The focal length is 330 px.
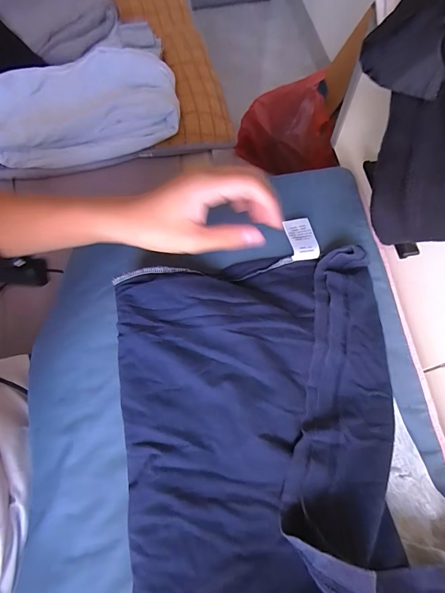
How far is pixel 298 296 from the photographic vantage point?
0.34m

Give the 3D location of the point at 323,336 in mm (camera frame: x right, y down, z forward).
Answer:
(96, 39, 319)

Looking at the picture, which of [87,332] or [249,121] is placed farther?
[249,121]

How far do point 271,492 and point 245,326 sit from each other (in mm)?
144

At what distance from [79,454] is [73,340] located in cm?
11.5

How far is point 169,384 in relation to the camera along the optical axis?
11.76 inches

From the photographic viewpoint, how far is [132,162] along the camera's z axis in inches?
27.15

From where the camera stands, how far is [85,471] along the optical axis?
293 millimetres

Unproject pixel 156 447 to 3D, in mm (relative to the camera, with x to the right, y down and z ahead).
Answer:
(-57, 131, 281)

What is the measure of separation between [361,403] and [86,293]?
314mm

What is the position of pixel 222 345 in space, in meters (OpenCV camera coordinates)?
(0.000, 0.046, 0.307)

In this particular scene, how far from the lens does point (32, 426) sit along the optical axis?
32.9 centimetres

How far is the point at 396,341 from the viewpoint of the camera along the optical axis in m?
0.36

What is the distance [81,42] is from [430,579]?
1.07 meters

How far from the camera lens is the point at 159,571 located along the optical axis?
0.24 m

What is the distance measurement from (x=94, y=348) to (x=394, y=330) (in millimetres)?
321

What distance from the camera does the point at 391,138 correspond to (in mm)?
301

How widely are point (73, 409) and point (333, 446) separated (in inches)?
9.63

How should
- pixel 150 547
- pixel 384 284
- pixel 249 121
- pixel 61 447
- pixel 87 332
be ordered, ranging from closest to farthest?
pixel 150 547 < pixel 61 447 < pixel 87 332 < pixel 384 284 < pixel 249 121

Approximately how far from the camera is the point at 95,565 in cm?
26.5

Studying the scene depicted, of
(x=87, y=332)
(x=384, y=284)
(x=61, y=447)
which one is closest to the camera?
(x=61, y=447)

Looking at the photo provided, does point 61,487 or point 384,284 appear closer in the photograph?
point 61,487

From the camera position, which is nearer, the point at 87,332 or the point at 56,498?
the point at 56,498
